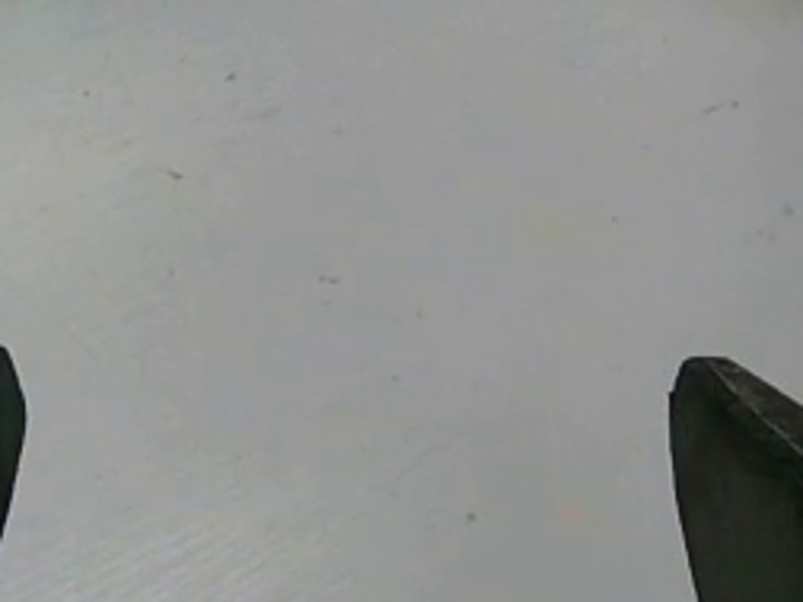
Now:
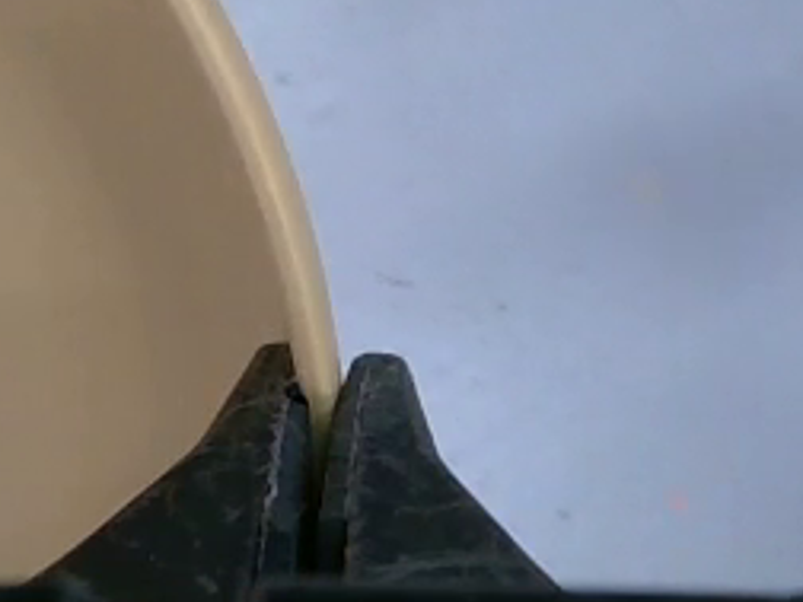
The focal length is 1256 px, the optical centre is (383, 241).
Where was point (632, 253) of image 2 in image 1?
[530, 277]
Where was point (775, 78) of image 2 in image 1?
[652, 138]
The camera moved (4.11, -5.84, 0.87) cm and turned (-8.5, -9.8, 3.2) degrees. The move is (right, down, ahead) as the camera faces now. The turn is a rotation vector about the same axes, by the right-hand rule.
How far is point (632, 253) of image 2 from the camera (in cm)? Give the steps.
Match in image 1: (530, 277)
Lens distortion: small
With the camera's turn undone = (530, 277) rotated by (8.5, 9.8, -3.2) degrees = (753, 73)
Shift in y = 73 - 253 = -180 px
Pixels from centre = 73 - 241 = -168 px
Depth = (focal length * move down - pixels from centre * move ahead) / shift = (1256 * (-5.84) - (-168) * 0.87) / (-180) = (-7335.04 - (-146.16)) / (-180) = -7188.88 / (-180) = 39.9 cm
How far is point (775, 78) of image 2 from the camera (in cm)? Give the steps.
Match in image 1: (652, 138)
Lens distortion: small
With the camera's turn undone = (652, 138) rotated by (8.5, 9.8, -3.2) degrees = (886, -87)
Shift in y = -87 - 78 = -165 px
Pixels from centre = -87 - 241 = -328 px
Depth = (focal length * move down - pixels from centre * move ahead) / shift = (1256 * (-5.84) - (-328) * 0.87) / (-165) = (-7335.04 - (-285.36)) / (-165) = -7049.68 / (-165) = 42.7 cm
